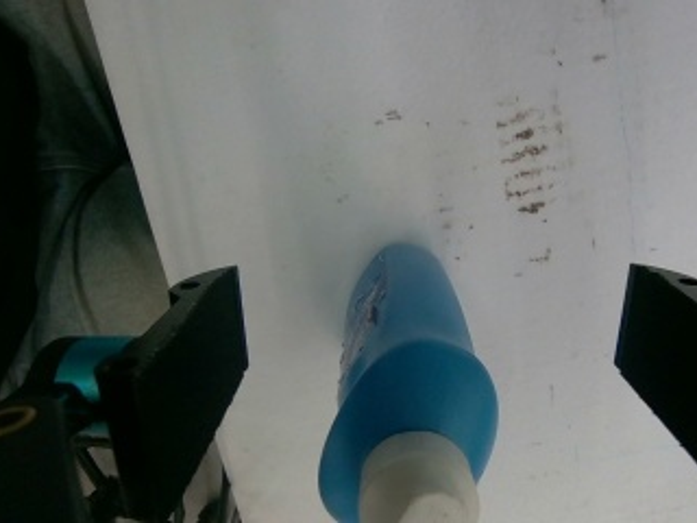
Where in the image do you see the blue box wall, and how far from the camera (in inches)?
not in the image
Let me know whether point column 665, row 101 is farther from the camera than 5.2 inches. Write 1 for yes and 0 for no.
1
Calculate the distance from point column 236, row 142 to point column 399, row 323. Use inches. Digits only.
7.2
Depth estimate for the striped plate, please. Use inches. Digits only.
striped plate not found
